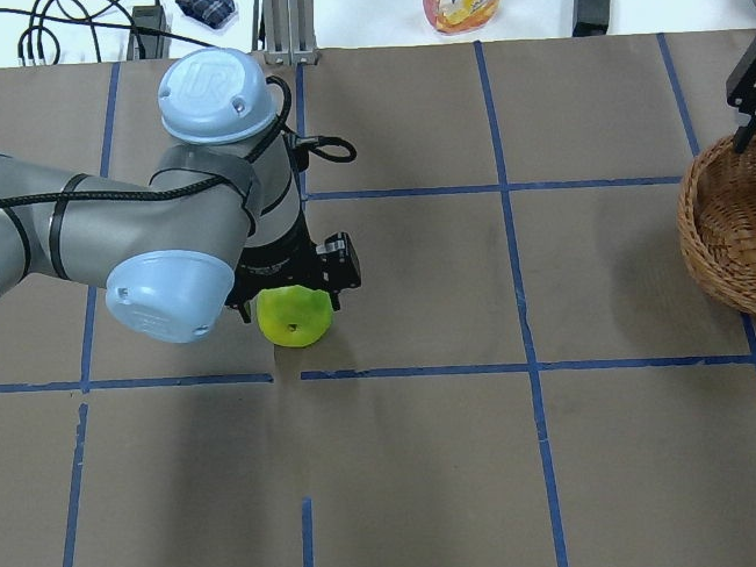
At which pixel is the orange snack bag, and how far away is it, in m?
(454, 1), 1.138 m
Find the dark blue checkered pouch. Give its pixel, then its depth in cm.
(208, 8), 120.6 cm
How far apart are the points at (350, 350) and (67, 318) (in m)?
0.33
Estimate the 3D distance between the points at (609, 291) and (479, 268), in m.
0.14
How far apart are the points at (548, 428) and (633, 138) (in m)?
0.40
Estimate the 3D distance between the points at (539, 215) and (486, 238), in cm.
7.1
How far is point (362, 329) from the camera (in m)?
0.90
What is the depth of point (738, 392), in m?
0.85
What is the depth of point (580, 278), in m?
0.91
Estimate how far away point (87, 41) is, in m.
1.21
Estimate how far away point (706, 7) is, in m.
1.17
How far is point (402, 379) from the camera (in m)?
0.88
